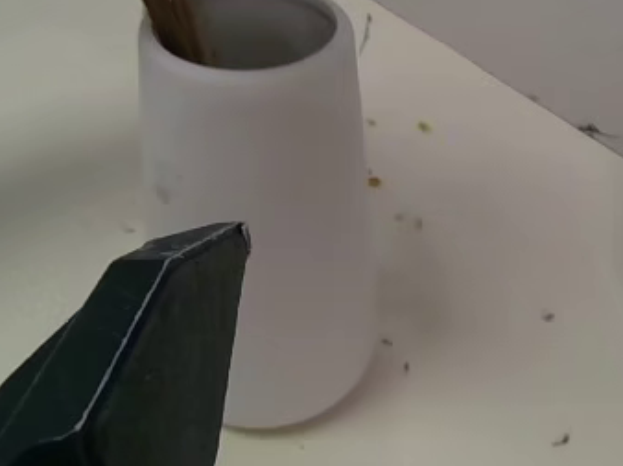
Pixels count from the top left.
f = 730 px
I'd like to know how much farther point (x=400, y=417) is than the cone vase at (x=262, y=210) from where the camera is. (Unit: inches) approx. 2.7 inches
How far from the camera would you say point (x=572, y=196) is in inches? approx. 14.3 inches
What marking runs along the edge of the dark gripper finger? A thin, pale line of wear runs along its edge.
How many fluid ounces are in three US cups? There are 24 US fluid ounces in three US cups.
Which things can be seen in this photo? A white vase, brown stems, a dark gripper finger, scattered debris and a pale surface
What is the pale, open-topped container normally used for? Holding stems or flowers
